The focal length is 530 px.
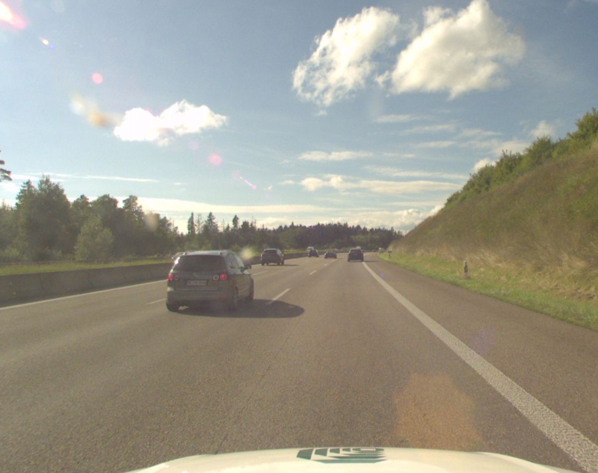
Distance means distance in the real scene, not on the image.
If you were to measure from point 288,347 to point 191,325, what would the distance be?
3.57 m

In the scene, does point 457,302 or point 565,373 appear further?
point 457,302

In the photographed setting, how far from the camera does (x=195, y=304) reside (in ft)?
38.6

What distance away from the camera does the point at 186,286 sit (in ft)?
38.6

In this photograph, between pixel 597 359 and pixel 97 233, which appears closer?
pixel 597 359

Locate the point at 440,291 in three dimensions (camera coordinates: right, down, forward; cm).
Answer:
(513, 194, 1869)

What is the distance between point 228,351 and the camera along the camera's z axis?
27.1ft

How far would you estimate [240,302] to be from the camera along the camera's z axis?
14695 mm

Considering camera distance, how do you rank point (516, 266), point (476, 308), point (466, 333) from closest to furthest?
point (466, 333), point (476, 308), point (516, 266)

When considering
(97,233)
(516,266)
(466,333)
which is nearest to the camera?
(466,333)

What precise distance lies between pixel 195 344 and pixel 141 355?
0.95 m

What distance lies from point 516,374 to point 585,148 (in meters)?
47.3

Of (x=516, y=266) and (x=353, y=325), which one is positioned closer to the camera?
(x=353, y=325)

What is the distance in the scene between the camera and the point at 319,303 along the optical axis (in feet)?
49.9

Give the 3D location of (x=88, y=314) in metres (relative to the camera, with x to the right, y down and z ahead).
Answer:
(-5.16, 1.92, 13.58)

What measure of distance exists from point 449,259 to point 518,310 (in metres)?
30.8

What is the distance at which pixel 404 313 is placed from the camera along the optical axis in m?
12.5

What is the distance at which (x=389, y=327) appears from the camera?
10296 mm

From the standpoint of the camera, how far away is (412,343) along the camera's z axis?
853cm

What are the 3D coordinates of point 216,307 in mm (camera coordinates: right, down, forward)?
(-1769, 1556, 11879)

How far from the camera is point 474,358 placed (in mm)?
7159

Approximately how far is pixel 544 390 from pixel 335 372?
242cm

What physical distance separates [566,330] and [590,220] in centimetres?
1537
